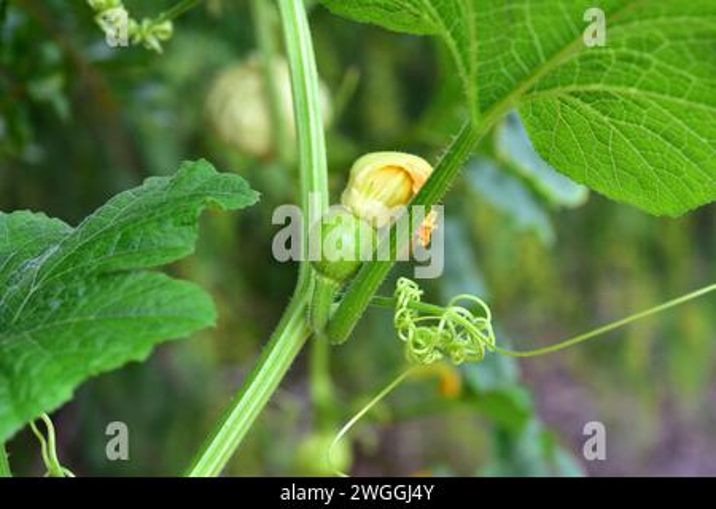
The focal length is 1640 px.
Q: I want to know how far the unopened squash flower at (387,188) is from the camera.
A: 66.7 cm
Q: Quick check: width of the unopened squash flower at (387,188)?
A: 3.0 cm
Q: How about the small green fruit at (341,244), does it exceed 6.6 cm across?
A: No
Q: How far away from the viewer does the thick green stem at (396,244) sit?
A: 63.7 cm
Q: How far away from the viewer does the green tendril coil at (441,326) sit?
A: 67.0 cm
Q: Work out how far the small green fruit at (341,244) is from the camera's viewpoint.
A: 65.1 cm
